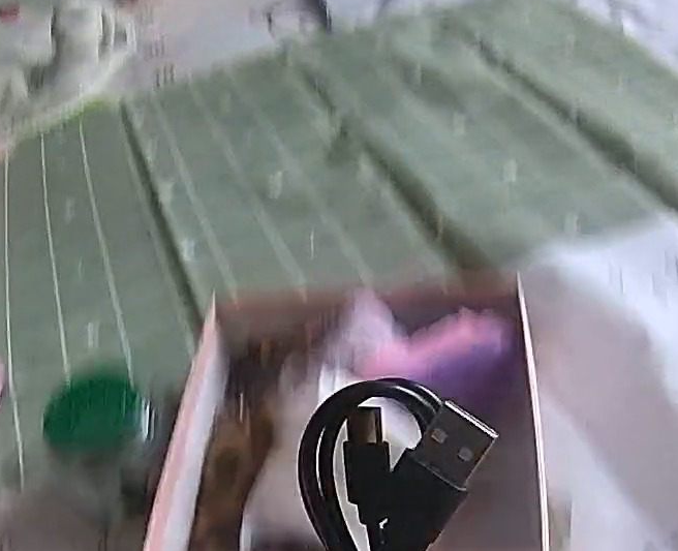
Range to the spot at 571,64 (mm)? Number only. 810
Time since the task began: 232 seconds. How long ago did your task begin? The task began 232 seconds ago.
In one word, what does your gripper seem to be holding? Cable
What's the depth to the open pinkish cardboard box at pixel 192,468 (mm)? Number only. 432
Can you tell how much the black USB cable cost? No, I can't tell its price from the photo.
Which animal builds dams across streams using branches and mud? The beaver
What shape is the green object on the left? It looks round.
